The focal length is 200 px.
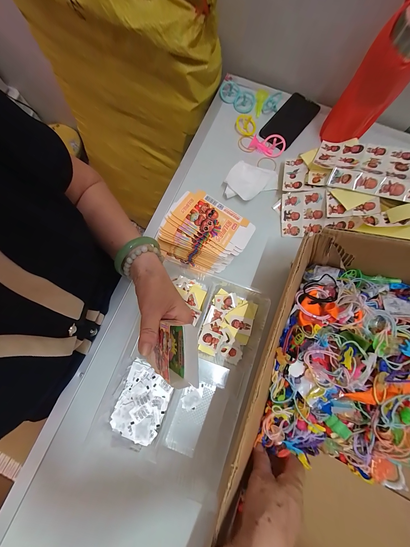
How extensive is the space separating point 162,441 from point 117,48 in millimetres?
773

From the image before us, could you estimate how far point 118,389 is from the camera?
0.332m

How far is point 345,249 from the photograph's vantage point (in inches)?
11.41

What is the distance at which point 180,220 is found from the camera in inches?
14.10

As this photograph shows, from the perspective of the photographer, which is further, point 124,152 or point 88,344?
point 124,152

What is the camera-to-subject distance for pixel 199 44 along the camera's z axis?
15.86 inches

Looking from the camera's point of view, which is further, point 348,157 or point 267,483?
point 348,157

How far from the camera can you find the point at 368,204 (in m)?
0.353

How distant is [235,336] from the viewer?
1.192 feet

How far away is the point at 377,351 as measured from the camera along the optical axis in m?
0.266

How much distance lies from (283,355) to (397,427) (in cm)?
18.1

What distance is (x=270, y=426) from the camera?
0.307 m

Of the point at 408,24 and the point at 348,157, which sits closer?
the point at 408,24

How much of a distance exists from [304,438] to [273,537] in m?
0.137

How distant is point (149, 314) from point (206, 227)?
0.194 meters

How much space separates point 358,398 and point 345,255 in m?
0.200

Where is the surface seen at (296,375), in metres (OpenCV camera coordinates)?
(0.130, 0.145, 0.285)

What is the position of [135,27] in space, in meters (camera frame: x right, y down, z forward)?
(-0.120, -0.424, 0.347)

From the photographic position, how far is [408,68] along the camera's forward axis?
31.4 centimetres

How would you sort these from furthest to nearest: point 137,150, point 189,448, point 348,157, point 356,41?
point 137,150
point 356,41
point 348,157
point 189,448

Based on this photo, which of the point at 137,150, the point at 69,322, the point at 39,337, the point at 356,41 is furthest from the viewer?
the point at 137,150

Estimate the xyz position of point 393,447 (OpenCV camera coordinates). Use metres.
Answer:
(0.247, 0.228, 0.264)

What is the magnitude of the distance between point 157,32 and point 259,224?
1.291 ft
